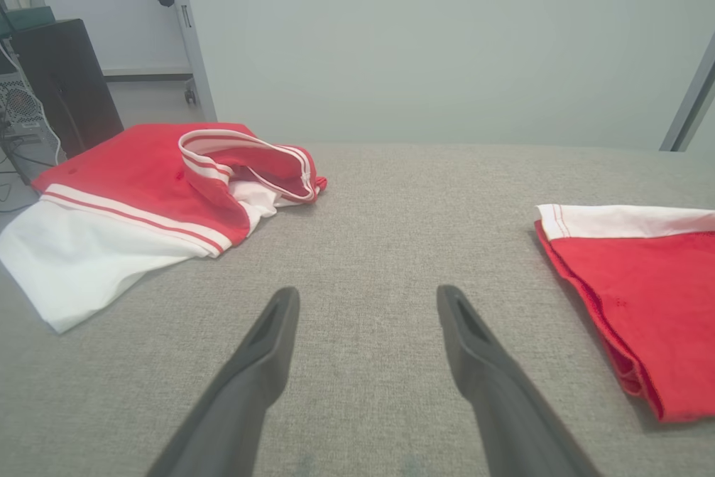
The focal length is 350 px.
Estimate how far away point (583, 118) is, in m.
0.696
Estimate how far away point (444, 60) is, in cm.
64.0
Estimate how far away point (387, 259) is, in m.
0.249
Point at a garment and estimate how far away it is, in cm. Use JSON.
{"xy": [157, 200], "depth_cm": 27.9}
